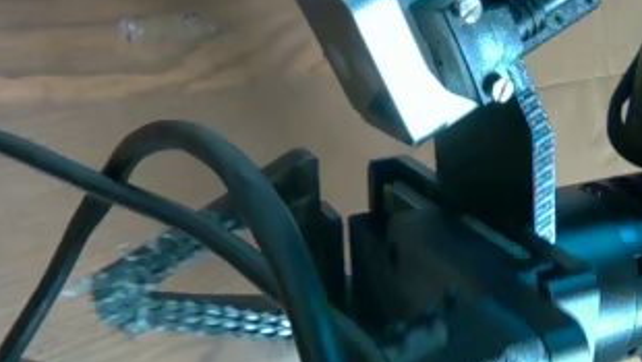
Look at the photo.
Compute the depth of the spot at [332, 145] in camera coordinates.
A: 93.9 cm B: 142.3 cm C: 40.9 cm D: 62.0 cm
D
What's the range from the camera to the spot at [27, 216]?
A: 39.4 cm B: 19.9 cm
A
The spot at [504, 92] is how far from the camera?
A: 4.9 cm B: 2.8 cm C: 15.0 cm D: 8.6 cm
C
Where along the depth axis is the spot at [332, 199], counting from the camera?
A: 40.7 cm B: 27.1 cm C: 61.1 cm D: 18.0 cm
C
